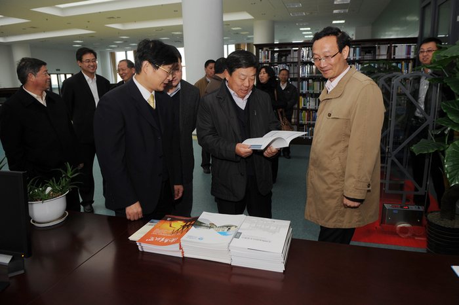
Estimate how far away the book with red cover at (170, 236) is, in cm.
127.9
